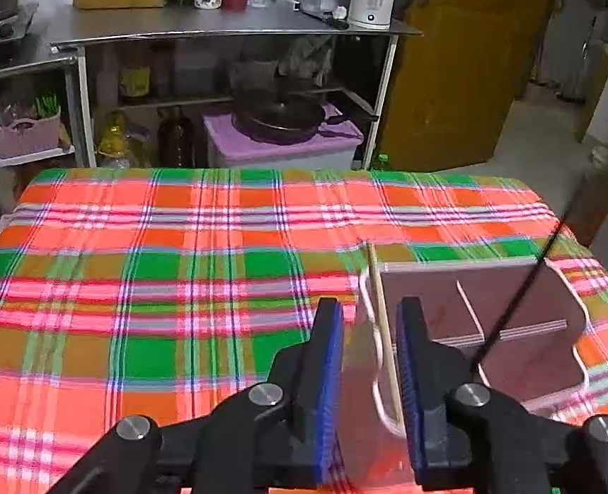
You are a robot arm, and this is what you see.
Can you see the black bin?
no

Work out how far the plaid tablecloth at (153, 270) is from the camera's viewpoint. Report lengths in centimetres.
41 cm

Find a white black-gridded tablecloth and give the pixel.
I'd need a view that shows the white black-gridded tablecloth, and this one doesn't.

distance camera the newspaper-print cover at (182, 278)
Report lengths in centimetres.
I can't spot any newspaper-print cover.

